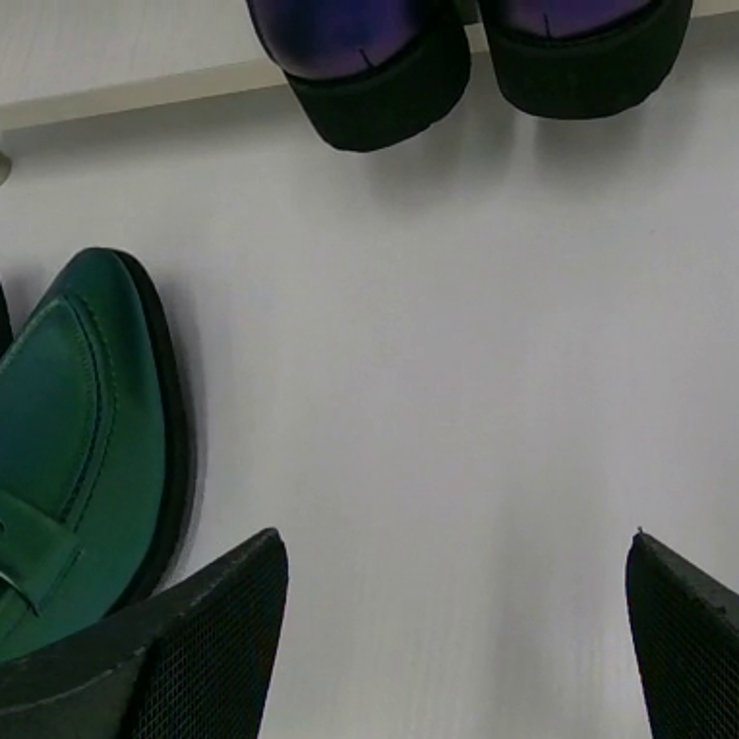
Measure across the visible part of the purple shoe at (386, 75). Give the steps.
Actual span ≈ 7.1 cm
Edge pixels: (287, 75), (469, 75)
Span in the image = 469 − 287 = 182 px
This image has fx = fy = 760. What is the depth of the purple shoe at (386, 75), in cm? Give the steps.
Depth = focal length × actual span / span in the image = 760 × 7.1 / 182 = 29.6 cm
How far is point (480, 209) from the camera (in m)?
0.36
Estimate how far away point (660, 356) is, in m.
0.32
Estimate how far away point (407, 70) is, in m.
0.28
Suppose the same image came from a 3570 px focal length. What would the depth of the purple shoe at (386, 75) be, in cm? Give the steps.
Depth = focal length × actual span / span in the image = 3570 × 7.1 / 182 = 139.3 cm
